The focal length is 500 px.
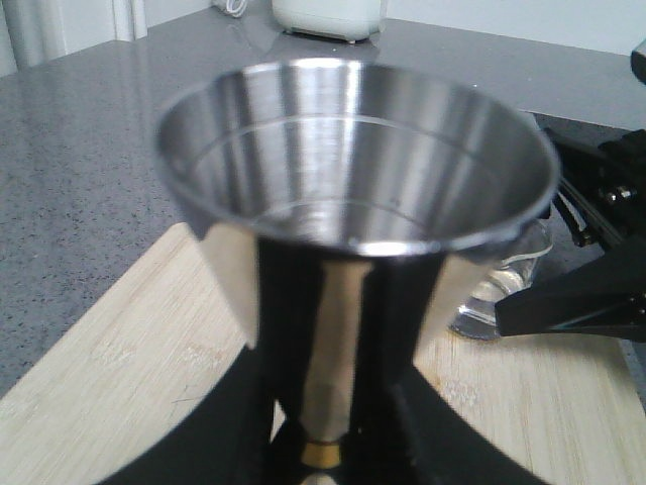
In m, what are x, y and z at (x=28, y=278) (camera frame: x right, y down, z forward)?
(-0.174, 0.033, 0.297)

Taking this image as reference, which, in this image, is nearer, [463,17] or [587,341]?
[587,341]

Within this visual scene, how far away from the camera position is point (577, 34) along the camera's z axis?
110.1 cm

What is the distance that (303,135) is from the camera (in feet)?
0.35

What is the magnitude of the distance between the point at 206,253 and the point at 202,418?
0.02 meters

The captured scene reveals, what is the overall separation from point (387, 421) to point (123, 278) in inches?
9.29

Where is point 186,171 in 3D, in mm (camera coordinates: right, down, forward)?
(-23, -9, 85)

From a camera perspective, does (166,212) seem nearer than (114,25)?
Yes

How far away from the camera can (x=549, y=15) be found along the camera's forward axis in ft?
3.60

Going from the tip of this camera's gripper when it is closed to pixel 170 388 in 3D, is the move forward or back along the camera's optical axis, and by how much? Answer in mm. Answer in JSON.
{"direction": "forward", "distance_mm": 105}

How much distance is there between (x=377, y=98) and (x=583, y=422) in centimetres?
20.6

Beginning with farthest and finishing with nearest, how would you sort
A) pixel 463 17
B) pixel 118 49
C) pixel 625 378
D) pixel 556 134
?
pixel 463 17, pixel 118 49, pixel 556 134, pixel 625 378

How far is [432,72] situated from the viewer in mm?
814

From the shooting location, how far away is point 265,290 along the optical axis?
2.39 inches

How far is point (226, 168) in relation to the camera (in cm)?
9.8

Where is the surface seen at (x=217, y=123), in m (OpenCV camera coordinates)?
(-0.020, -0.018, 0.094)

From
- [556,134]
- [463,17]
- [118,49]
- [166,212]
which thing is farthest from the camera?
[463,17]

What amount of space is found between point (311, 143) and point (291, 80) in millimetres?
14

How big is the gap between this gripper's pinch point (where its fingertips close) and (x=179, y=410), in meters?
0.12

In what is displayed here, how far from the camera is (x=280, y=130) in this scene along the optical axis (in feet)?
0.34

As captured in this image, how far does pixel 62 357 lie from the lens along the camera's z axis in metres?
0.23

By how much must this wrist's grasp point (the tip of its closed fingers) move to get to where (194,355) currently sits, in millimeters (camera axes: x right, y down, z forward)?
(-61, 30, 123)

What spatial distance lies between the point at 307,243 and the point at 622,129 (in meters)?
0.76

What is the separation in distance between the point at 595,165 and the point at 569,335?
0.315ft

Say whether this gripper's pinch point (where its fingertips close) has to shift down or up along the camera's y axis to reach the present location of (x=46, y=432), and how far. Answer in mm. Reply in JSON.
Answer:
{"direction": "down", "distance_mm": 50}

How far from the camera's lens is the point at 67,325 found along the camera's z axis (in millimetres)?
269

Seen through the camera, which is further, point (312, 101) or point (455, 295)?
point (312, 101)
